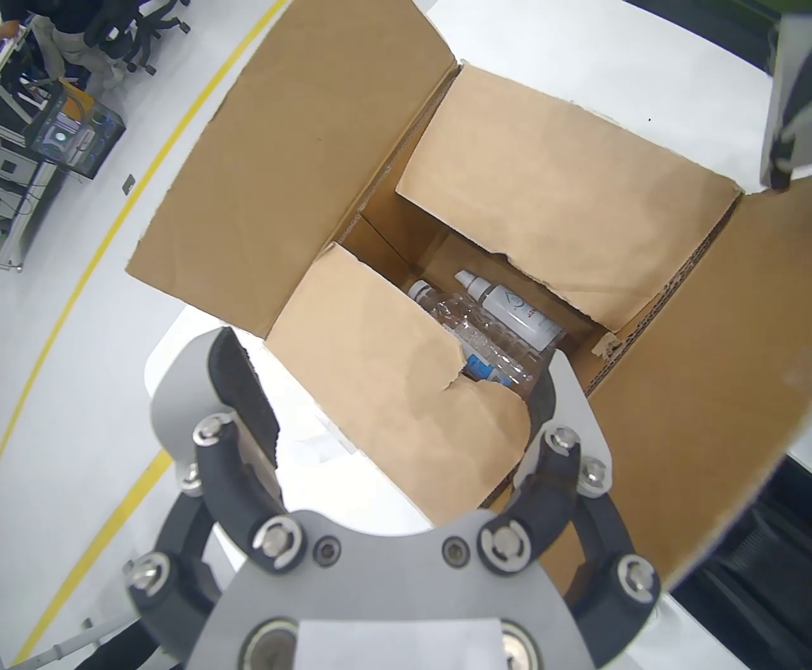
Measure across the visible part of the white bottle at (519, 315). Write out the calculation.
Actual span ≈ 13.6 cm
Edges: (460, 271), (554, 342)
Span in pixels = sqrt((554 - 460)^2 + (342 - 271)^2) = 118 px
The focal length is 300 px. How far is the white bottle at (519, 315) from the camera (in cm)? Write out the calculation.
Distance from the camera = focal length * actual span / span in pixels = 300 * 13.6 / 118 = 34.6 cm
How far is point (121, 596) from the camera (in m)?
1.406
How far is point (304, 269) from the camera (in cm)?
28.6
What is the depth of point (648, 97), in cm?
33.7
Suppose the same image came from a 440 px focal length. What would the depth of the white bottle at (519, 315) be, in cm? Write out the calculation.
Distance from the camera = focal length * actual span / span in pixels = 440 * 13.6 / 118 = 50.7 cm
